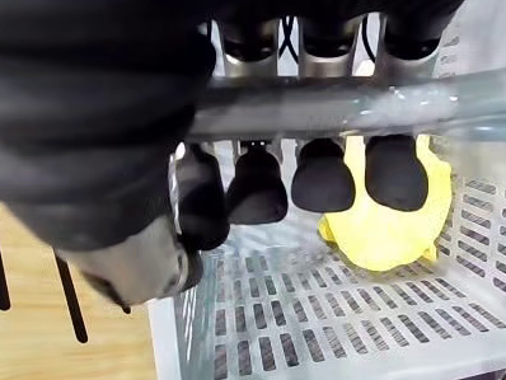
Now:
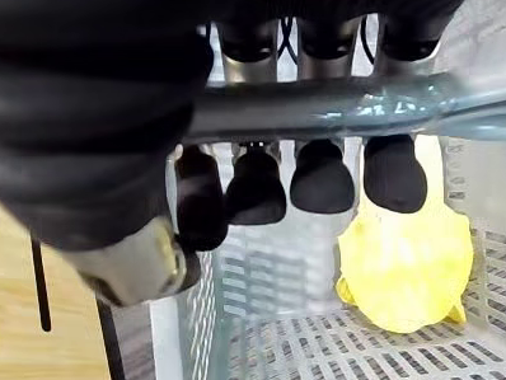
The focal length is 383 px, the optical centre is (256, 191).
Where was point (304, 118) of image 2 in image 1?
moved
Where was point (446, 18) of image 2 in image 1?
on the gripper
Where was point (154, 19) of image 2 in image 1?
on the gripper
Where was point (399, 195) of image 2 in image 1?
on the gripper
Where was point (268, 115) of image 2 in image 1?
moved
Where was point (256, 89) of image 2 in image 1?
on the gripper
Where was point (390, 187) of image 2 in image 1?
on the gripper
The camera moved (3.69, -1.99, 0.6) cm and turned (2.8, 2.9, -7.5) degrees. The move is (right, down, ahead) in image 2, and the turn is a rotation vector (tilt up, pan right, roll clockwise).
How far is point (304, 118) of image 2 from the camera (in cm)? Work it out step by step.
In image 1: it moved, so can't triangulate
Depth ≈ 9.8 cm
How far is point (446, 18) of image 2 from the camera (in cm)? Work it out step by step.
In image 1: it moves with the camera, so can't triangulate
Depth ≈ 8.4 cm
